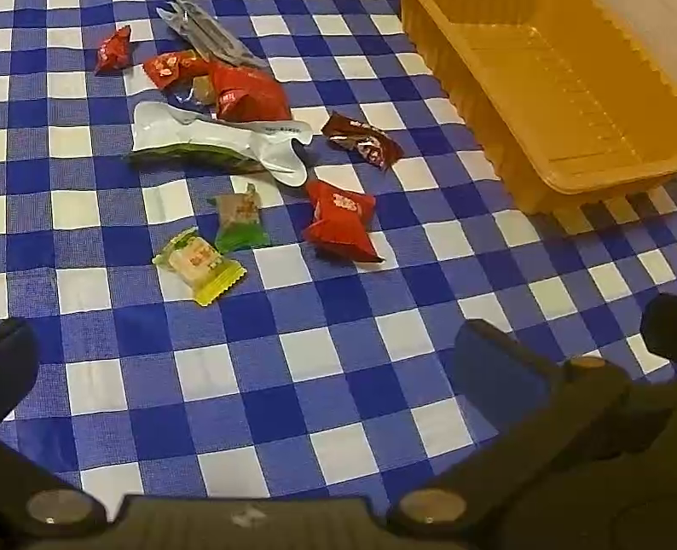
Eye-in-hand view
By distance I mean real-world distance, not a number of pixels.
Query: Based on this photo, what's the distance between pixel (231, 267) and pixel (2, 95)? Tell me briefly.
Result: Roughly 20.6 cm.
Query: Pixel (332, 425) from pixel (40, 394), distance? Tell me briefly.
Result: Roughly 14.4 cm in a straight line.
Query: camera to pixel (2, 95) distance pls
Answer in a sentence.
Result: It's roughly 37.7 cm from the lens.
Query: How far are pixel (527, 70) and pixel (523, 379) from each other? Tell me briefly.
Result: 49.3 cm or so.
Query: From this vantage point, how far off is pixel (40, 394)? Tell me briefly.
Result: Somewhere near 28.2 cm.
